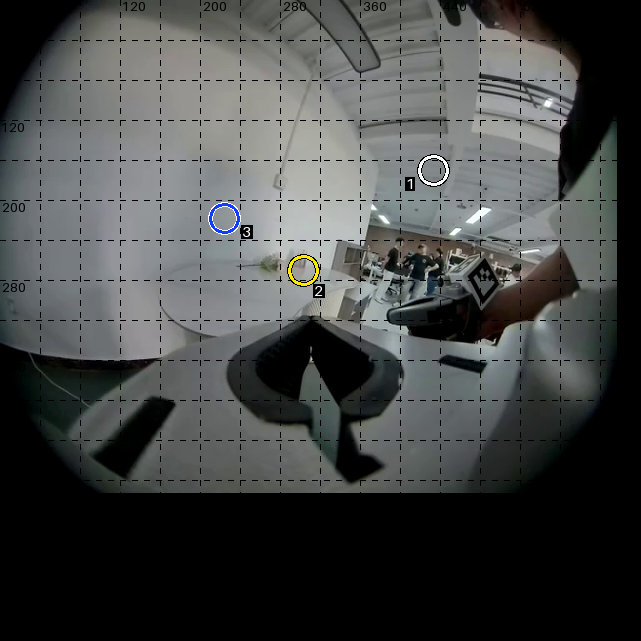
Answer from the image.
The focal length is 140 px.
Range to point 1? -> ~78.6in.
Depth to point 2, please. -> ~42.9in.
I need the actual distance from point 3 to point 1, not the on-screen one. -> ~128.0in.
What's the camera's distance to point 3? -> ~30.0in.
